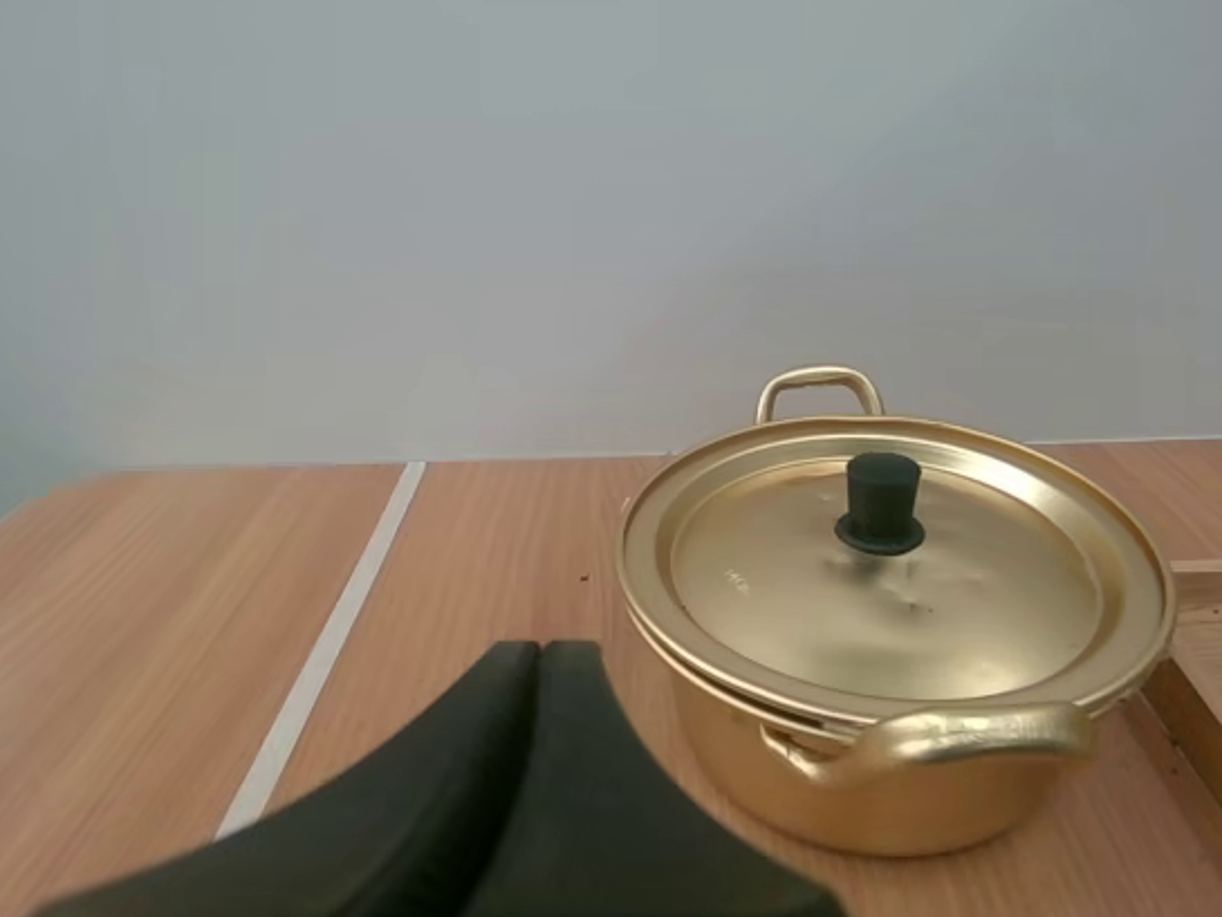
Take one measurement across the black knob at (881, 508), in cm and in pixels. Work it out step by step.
Physical size ≈ 3.1 cm
Edges: (881, 454), (881, 554)
Size in pixels = 554 − 454 = 100 px
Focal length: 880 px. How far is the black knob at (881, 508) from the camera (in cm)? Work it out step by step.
Distance = focal length × physical size ÷ size in pixels = 880 × 3.1 ÷ 100 = 27.3 cm
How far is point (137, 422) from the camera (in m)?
0.50
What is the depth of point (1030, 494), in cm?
30.5
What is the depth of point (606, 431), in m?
0.49
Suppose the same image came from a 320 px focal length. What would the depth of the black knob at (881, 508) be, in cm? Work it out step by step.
Distance = focal length × physical size ÷ size in pixels = 320 × 3.1 ÷ 100 = 9.9 cm
